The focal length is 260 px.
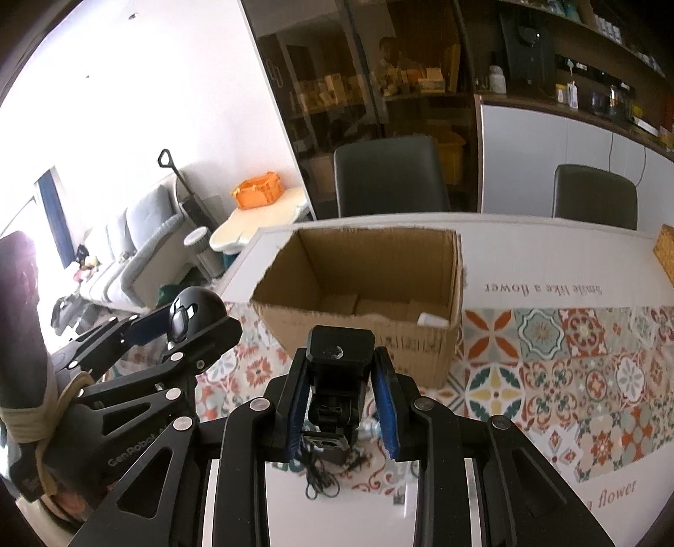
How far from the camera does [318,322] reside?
0.27 metres

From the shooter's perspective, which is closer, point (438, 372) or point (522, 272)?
point (438, 372)

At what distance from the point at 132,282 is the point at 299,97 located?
1.55 m

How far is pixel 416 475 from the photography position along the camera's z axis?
0.24m

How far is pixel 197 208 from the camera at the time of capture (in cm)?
164.3

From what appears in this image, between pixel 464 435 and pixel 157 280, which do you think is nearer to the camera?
pixel 464 435

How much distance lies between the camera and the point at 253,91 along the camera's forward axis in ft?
3.82

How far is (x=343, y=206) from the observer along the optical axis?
0.93 meters

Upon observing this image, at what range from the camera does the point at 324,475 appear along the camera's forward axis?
26.0cm

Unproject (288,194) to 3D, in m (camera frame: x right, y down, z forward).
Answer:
(-0.335, -0.614, 1.567)

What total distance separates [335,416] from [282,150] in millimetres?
1676

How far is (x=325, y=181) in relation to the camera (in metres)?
1.27

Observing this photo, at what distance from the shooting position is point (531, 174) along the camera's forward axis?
76.3 centimetres

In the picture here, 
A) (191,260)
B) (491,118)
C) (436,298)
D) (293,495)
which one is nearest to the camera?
(293,495)

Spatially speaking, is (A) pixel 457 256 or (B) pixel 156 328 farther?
(A) pixel 457 256

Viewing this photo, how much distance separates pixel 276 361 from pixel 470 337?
31.3 cm

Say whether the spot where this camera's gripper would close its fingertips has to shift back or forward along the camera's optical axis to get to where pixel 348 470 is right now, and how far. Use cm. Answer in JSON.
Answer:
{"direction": "forward", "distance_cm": 13.8}

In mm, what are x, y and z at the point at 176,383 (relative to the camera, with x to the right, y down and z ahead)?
(-71, 40, 90)

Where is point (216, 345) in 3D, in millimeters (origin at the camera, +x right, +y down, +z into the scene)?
(-67, 30, 127)

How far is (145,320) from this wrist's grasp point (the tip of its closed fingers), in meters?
0.14

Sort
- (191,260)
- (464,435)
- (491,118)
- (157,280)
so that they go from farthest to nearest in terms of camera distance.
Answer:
(191,260), (157,280), (491,118), (464,435)

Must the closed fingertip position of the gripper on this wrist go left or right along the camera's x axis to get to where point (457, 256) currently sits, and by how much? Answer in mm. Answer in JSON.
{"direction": "right", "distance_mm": 134}

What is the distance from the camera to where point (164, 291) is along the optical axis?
53.8 cm

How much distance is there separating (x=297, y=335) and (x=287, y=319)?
3.5cm

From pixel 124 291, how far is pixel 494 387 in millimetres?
1998

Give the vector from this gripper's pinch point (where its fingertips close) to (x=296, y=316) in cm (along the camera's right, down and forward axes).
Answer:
(-4.8, -0.8, 14.5)

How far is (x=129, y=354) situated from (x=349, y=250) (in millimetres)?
550
